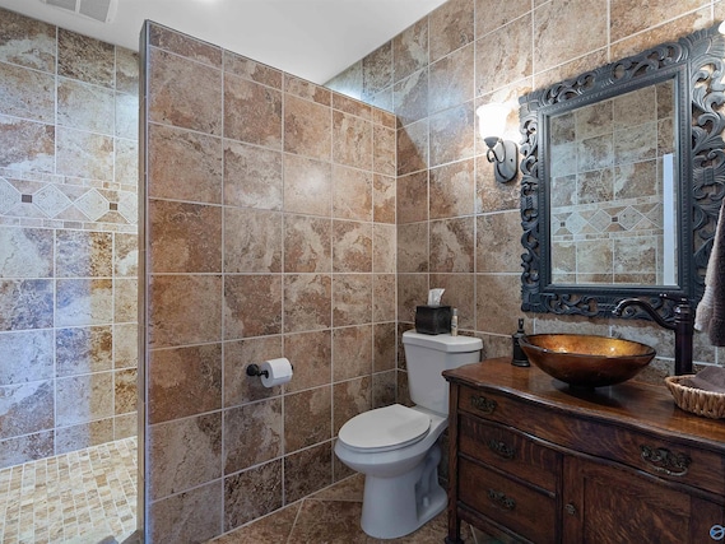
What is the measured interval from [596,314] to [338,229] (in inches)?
52.4

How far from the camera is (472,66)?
2.09m

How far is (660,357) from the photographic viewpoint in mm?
1480

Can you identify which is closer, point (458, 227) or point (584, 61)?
point (584, 61)

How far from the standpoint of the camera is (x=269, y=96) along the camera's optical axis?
1.95 metres

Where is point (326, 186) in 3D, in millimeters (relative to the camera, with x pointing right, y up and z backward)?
(-203, 482, -2195)

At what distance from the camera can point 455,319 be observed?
6.90 ft

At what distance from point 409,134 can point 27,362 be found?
275 centimetres

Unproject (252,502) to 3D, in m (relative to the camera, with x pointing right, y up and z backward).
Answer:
(-0.53, -1.12, -1.89)

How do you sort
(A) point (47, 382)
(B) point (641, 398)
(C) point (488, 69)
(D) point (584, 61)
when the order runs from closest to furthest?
(B) point (641, 398), (D) point (584, 61), (C) point (488, 69), (A) point (47, 382)

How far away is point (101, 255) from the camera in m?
2.64

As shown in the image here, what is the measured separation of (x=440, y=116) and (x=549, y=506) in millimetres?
1924

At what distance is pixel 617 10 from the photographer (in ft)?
5.20

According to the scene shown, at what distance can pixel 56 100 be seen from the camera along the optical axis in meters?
2.47

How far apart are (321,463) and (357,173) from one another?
65.7 inches

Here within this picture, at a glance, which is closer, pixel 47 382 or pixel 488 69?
pixel 488 69

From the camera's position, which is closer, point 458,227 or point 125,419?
point 458,227

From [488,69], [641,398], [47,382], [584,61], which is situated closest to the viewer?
[641,398]

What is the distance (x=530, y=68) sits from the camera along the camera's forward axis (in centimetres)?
186

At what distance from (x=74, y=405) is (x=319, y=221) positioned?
2.05 m

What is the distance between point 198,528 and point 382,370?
1.25 metres

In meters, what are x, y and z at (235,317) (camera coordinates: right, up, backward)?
(-0.61, -0.22, -1.84)

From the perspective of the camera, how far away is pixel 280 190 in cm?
201
